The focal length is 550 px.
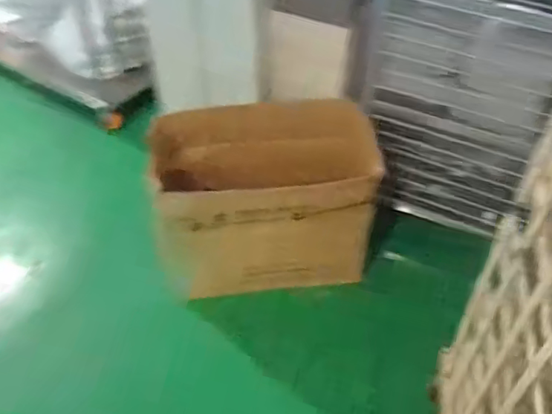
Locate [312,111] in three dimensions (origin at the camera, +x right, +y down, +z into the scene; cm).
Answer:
(12.5, -32.6, 187.0)

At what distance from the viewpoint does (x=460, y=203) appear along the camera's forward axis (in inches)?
74.36

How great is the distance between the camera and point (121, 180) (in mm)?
2668

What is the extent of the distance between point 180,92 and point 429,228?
42.77 inches

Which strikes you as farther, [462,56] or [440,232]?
[440,232]

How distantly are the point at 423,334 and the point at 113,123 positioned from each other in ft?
5.501

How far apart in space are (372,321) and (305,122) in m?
0.750

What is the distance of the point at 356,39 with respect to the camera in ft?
5.735

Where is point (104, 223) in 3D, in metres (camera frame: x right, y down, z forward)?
(-0.787, 0.073, 2.594)

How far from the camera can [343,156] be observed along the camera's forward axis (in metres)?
1.846

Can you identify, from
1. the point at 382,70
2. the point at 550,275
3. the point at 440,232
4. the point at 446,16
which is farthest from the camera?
the point at 440,232

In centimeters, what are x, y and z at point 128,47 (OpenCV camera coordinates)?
(-72.6, -78.5, 273.8)

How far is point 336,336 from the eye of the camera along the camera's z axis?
1975 millimetres

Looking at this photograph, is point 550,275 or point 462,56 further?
point 462,56

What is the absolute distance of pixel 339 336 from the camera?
197.2 cm

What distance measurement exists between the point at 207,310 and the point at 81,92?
133.8 cm

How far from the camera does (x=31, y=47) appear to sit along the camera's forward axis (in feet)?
8.663

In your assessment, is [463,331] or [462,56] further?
[462,56]

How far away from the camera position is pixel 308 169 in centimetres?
189.6

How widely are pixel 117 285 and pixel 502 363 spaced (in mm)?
1920

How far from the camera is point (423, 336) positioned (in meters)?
1.952

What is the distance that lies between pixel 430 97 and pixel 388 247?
67.9 centimetres

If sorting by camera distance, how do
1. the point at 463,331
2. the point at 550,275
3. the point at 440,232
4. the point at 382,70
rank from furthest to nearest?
the point at 440,232 > the point at 382,70 > the point at 463,331 > the point at 550,275
